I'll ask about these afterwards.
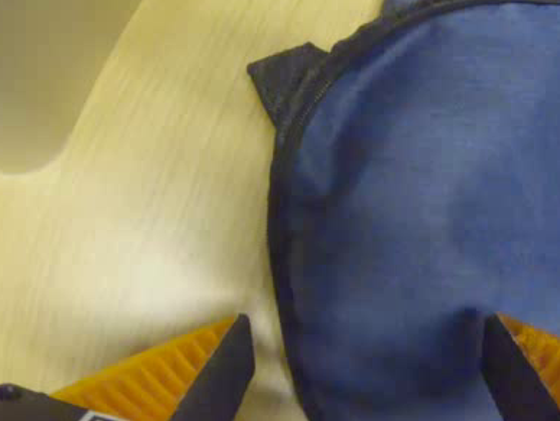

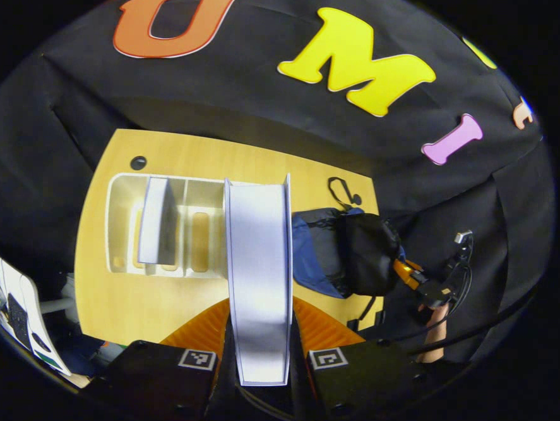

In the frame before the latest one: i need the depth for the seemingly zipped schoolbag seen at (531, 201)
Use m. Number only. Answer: 0.183
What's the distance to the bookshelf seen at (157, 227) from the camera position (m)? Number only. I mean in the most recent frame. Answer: 0.266
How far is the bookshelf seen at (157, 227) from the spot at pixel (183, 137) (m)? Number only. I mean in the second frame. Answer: 0.440
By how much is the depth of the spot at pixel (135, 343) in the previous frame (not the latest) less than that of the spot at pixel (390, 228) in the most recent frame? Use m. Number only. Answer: 0.252
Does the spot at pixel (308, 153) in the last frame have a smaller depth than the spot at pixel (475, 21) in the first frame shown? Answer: No.
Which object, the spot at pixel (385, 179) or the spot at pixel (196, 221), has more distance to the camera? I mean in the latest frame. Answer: spot at pixel (385, 179)
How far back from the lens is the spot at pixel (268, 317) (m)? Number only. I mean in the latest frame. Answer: 0.107
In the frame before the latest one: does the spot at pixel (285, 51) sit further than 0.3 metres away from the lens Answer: No.
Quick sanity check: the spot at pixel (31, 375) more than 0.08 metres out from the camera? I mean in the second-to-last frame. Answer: Yes.
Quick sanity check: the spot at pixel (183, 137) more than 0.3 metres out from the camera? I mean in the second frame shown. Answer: Yes.
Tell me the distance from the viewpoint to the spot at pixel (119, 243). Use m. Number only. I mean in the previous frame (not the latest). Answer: 0.210
